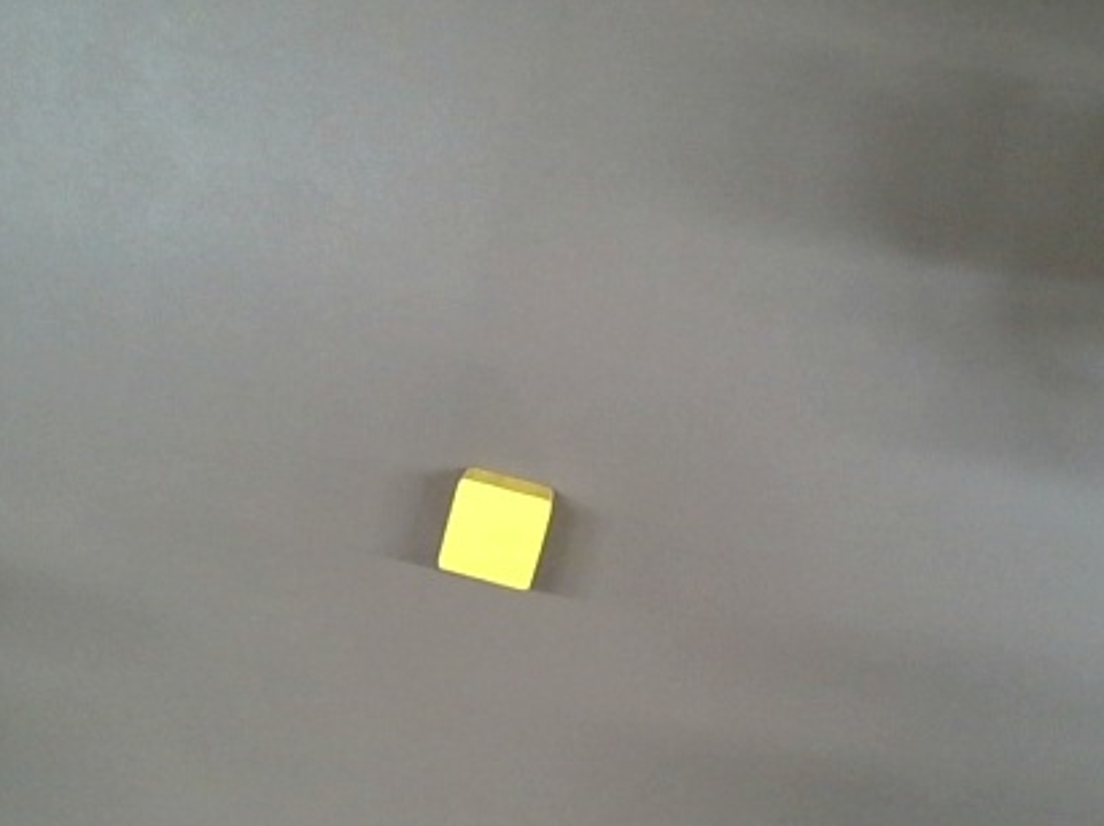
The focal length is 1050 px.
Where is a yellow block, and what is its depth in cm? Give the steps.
Pixel: (496, 528)
Opposite edges: (484, 578), (510, 476)
Span in the image = √((510 - 484)² + (578 - 476)²) = 105 px
Actual span ≈ 5.5 cm
Depth = focal length · actual span / span in the image = 1050 · 5.5 / 105 = 55.0 cm
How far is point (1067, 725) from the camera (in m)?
0.596
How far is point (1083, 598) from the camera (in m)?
0.583
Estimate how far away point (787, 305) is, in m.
0.563
